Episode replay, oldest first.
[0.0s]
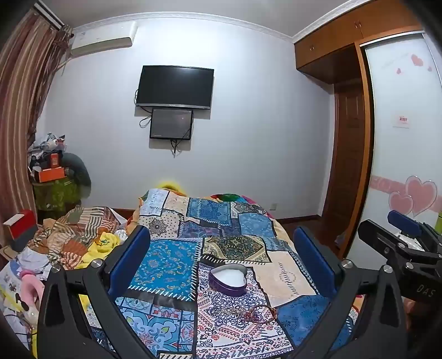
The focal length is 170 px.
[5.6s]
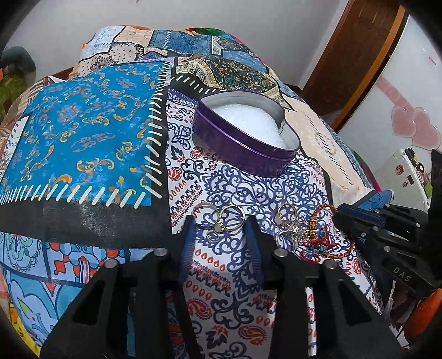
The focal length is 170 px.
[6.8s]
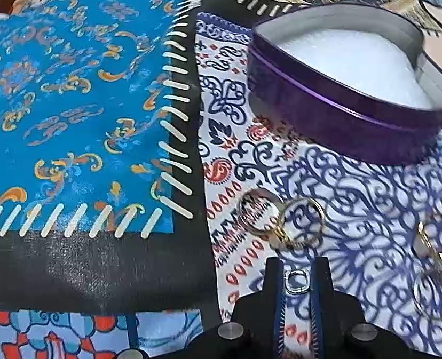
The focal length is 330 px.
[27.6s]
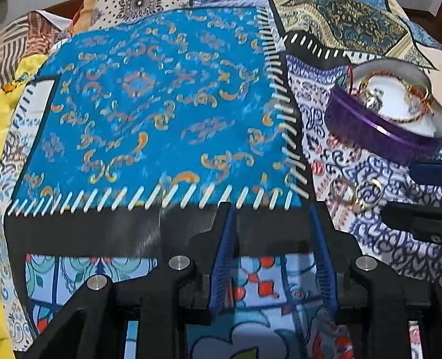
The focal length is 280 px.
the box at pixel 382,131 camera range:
0.17 m
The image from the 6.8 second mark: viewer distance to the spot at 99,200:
0.12 m
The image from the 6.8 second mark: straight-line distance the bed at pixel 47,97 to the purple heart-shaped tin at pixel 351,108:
0.15 m
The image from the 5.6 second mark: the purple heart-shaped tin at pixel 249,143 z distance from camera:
0.13 m
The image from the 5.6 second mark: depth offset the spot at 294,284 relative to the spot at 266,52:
-1.32 m
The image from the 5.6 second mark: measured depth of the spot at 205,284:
0.09 m
